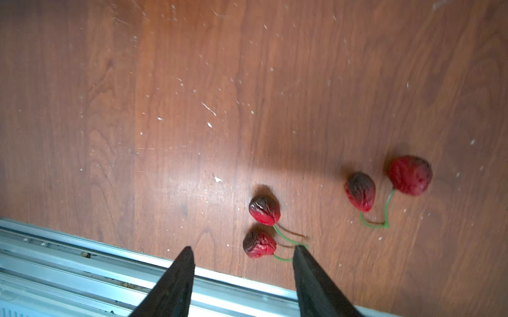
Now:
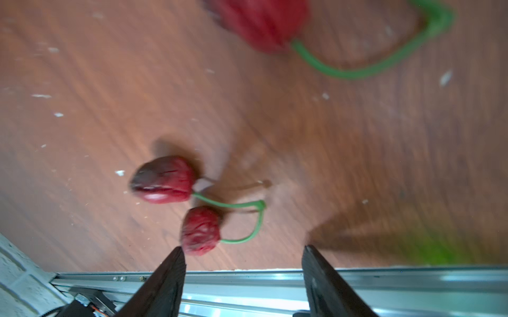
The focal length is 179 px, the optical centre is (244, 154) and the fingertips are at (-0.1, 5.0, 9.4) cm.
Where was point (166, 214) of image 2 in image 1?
[225, 220]
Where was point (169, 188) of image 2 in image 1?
[273, 216]
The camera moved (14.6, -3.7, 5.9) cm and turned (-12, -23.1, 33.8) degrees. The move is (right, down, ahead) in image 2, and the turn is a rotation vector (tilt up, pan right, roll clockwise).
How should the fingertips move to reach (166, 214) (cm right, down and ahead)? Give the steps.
Same point in image 1: (225, 220)
Lens distortion: small
With the camera's turn undone = (225, 220) rotated by (12, 23.1, -33.8) degrees = (325, 163)
Disparity in x = 325 - 166 = 159 px
Pixels from centre = 325 - 244 = 81 px
Depth = (focal length * move right - pixels from centre * move ahead) / disparity = (179 * 14.6 - 81 * 5.9) / 159 = (2613.4 - 477.9) / 159 = 2135.5 / 159 = 13.4 cm
Right of the camera ≈ -5.9 cm
Down from the camera ≈ 4.2 cm
Offset = (right, down, depth) - fingertips = (-5.9, 4.2, 13.4) - (-0.1, 5.0, 9.4) = (-5.8, -0.8, 4.0) cm
Would the fingertips close on that exact spot? no
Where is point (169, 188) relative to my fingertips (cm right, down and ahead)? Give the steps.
Same point in image 1: (273, 216)
Lens distortion: small
With the camera's turn undone = (273, 216) rotated by (12, 23.1, -33.8) degrees = (375, 133)
Disparity in x = 375 - 169 = 206 px
Pixels from centre = 375 - 244 = 131 px
Depth = (focal length * move right - pixels from centre * move ahead) / disparity = (179 * 14.6 - 131 * 5.9) / 206 = (2613.4 - 772.9) / 206 = 1840.5 / 206 = 8.9 cm
Right of the camera = (x - centre x) * depth / focal length = (169 - 244) * 8.9 / 179 = -3.7 cm
Down from the camera = (y - centre y) * depth / focal length = (188 - 154) * 8.9 / 179 = 1.7 cm
Offset = (right, down, depth) - fingertips = (-3.7, 1.7, 8.9) - (-0.1, 5.0, 9.4) = (-3.6, -3.3, -0.5) cm
Would the fingertips close on that exact spot? no
